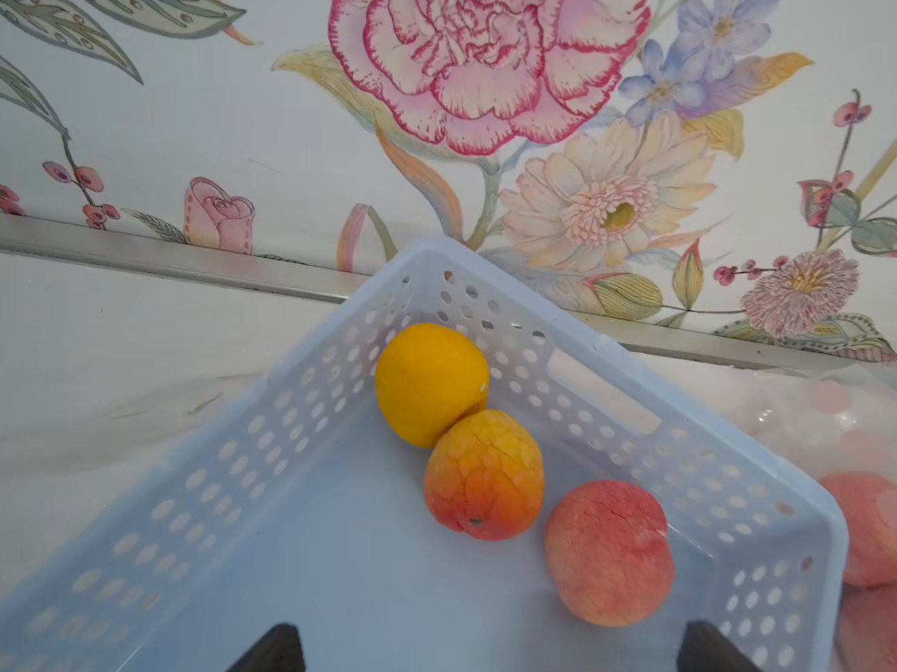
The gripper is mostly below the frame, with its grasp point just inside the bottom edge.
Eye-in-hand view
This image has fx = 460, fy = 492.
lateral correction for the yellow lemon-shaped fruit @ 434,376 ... left
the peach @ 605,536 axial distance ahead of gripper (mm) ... 100
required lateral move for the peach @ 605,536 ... right
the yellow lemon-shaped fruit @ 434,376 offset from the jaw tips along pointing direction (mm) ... 146
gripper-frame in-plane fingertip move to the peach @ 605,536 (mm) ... right 52; down 65
